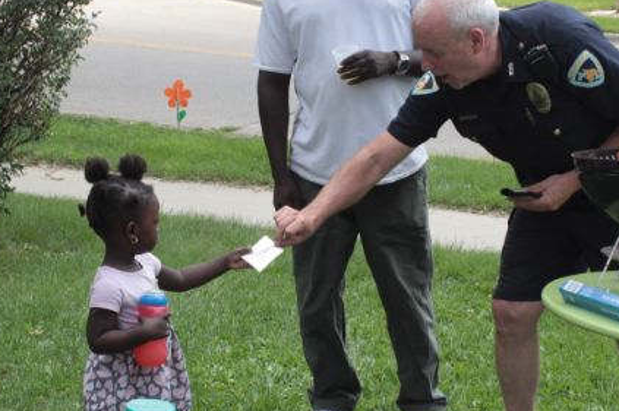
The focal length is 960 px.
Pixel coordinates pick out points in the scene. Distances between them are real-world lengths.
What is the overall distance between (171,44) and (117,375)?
1304 cm

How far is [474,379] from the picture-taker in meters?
4.34

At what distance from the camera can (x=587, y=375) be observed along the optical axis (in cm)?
432

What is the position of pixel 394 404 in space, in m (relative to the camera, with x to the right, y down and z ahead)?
(0.36, 0.85, 4.12)

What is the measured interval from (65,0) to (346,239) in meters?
2.83

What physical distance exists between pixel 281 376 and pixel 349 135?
4.46 ft

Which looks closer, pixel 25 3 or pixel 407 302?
pixel 407 302

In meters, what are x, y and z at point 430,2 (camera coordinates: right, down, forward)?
(0.37, -0.62, 2.93)

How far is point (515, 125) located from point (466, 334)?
1.95 metres

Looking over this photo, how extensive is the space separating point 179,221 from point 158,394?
3.81 m

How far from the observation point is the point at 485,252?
6111 mm

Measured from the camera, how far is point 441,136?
970cm

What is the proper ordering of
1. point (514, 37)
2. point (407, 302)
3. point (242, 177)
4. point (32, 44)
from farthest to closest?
point (242, 177) > point (32, 44) > point (407, 302) > point (514, 37)

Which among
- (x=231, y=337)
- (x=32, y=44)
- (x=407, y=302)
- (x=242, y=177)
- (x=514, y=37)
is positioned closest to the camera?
(x=514, y=37)

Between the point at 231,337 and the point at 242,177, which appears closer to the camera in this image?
the point at 231,337

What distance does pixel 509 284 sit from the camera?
133 inches

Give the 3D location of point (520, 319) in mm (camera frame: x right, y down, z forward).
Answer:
(738, 400, 3355)

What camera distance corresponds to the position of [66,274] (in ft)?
18.7

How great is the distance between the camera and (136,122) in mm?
10290

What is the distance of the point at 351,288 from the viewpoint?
18.2ft

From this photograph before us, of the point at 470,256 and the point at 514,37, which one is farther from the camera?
the point at 470,256

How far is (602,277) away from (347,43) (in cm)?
131

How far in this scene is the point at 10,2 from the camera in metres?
5.48
